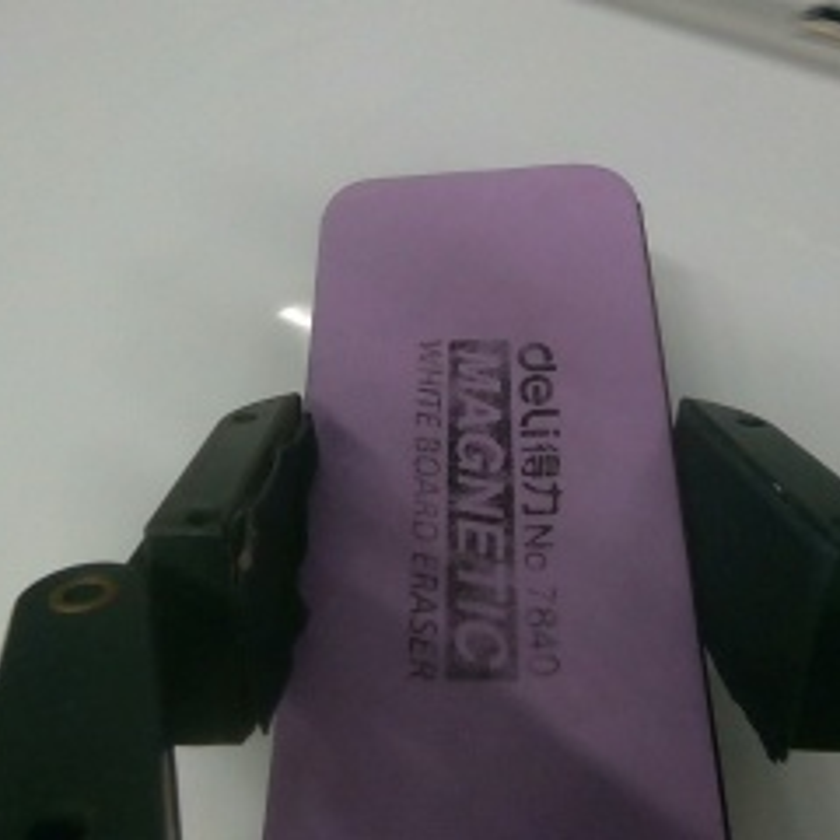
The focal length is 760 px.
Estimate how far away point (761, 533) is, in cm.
7.3
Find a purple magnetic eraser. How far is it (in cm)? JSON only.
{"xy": [491, 708], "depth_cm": 7.8}
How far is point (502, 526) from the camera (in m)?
0.085
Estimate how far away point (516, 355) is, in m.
0.093
